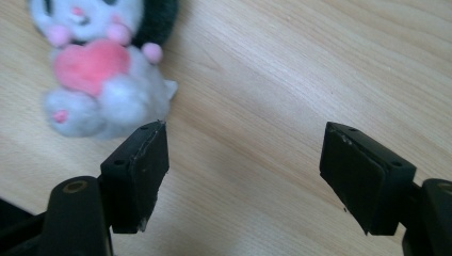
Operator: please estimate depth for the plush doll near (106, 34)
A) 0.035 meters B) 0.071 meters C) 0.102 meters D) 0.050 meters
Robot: C
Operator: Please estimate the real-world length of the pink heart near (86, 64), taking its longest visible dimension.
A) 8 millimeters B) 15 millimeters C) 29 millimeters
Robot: C
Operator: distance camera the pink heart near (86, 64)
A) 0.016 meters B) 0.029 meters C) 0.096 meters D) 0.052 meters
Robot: C
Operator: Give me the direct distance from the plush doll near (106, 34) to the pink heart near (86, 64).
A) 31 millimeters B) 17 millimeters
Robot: B
